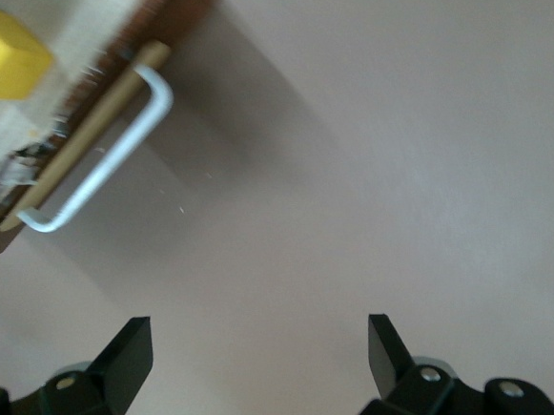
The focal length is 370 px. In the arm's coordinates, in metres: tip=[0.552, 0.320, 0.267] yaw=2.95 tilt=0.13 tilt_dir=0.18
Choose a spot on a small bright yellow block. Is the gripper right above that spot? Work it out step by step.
Small bright yellow block: pixel (13, 61)
Going straight down, the gripper lands at: (300, 202)
Error right in the picture ≈ -0.199 m
Error up in the picture ≈ 0.135 m
Picture right, in the arm's axes = (cos(yaw), sin(yaw)) = (cos(2.95), sin(2.95)) = (-0.982, 0.190)
Picture up, in the arm's axes = (-sin(yaw), cos(yaw)) = (-0.190, -0.982)
Move = error right * picture right + error up * picture up = -0.199 * (-0.982, 0.190) + 0.135 * (-0.190, -0.982) = (0.170, -0.170) m
New position = tip + move = (0.552, 0.320) + (0.170, -0.170) = (0.722, 0.150) m
Distance to move = sqrt(0.170^2 + (-0.170)^2) = 0.240 m
Lined up (within 0.02 m)? 0.240 >= 0.02, so no
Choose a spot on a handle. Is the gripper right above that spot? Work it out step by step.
Handle: pixel (158, 107)
Going straight down, the gripper lands at: (300, 202)
Error right in the picture ≈ -0.096 m
Error up in the picture ≈ 0.102 m
Picture right, in the arm's axes = (cos(yaw), sin(yaw)) = (cos(2.95), sin(2.95)) = (-0.982, 0.190)
Picture up, in the arm's axes = (-sin(yaw), cos(yaw)) = (-0.190, -0.982)
Move = error right * picture right + error up * picture up = -0.096 * (-0.982, 0.190) + 0.102 * (-0.190, -0.982) = (0.075, -0.118) m
New position = tip + move = (0.552, 0.320) + (0.075, -0.118) = (0.627, 0.202) m
Distance to move = sqrt(0.075^2 + (-0.118)^2) = 0.140 m
Lined up (within 0.02 m)? 0.140 >= 0.02, so no
